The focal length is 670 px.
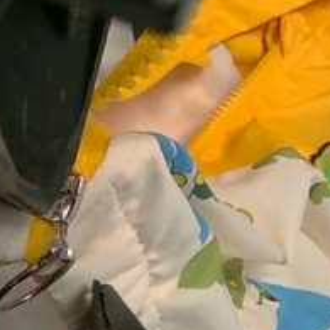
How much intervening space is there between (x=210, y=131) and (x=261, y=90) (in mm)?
36

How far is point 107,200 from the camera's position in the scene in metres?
0.158

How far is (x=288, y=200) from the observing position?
12.02 inches

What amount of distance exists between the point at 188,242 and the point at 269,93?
202mm

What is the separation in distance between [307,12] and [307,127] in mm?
82

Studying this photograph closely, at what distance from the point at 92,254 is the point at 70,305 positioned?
0.045 ft

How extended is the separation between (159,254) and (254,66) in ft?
0.735

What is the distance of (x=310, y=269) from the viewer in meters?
0.297

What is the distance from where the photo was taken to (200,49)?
13.80 inches

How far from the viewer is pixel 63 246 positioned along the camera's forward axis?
0.150 meters

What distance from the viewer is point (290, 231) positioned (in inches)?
11.80

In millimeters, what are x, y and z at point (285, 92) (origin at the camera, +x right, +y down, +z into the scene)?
(61, -37, 360)

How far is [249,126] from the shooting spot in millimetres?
340

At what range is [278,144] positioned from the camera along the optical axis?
33.6cm

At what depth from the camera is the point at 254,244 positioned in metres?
0.250

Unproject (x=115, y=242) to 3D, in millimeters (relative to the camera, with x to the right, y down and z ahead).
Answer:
(-12, 19, 158)

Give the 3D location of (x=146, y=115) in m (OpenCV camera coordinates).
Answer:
(-0.010, -0.024, 0.336)
